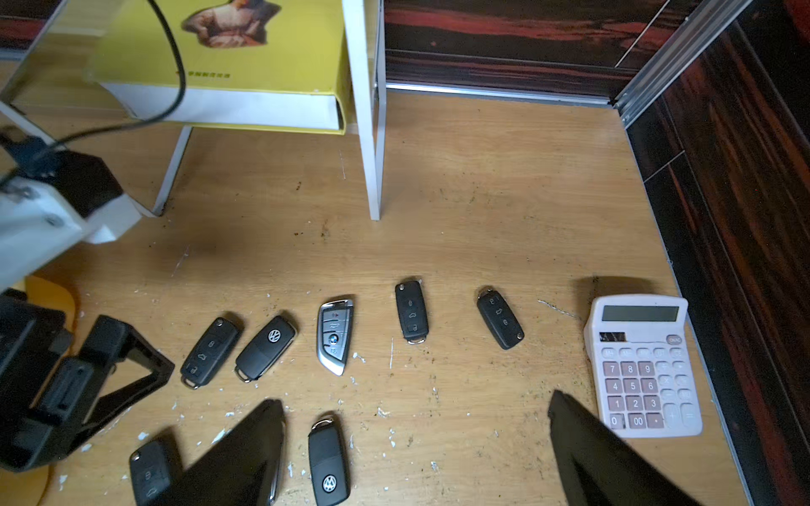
(1) How far is it, along the gripper's heading, from the fingertips to the upright key at (411, 312)?
Solution: I'd say 8.2 inches.
(2) Which is nearer the gripper, the tilted key at (499, 317) or the calculator at (642, 364)?
Solution: the tilted key
